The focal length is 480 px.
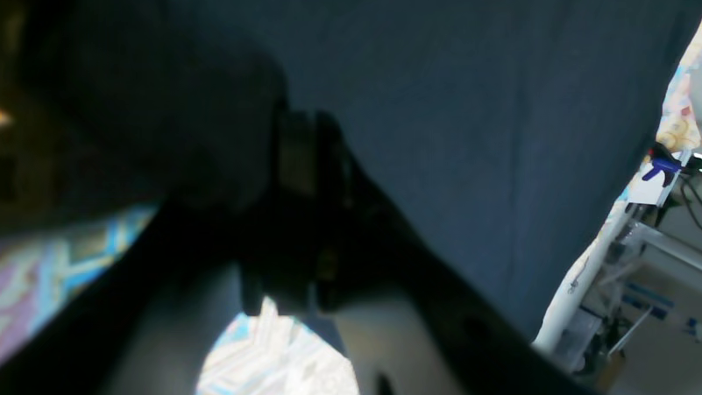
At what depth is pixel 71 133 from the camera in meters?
0.074

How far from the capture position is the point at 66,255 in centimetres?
8.6

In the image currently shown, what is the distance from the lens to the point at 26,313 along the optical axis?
83 mm

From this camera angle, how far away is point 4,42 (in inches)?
2.47

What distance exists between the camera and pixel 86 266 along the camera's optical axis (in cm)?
9.0

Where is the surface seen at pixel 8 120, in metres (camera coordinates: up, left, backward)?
(0.012, 0.054, -0.068)

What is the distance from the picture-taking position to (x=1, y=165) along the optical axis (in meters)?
0.070

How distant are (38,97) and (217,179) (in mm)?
34

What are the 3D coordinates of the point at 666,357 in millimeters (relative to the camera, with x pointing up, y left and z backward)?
(-536, -1050, -1767)

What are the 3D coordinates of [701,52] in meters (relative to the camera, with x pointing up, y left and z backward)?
(0.227, -0.541, -0.798)

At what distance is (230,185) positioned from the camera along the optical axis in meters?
0.092

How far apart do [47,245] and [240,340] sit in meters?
0.075

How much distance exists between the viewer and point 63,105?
2.73 inches

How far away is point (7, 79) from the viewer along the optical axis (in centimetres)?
6.5

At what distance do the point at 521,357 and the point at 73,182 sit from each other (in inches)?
2.97
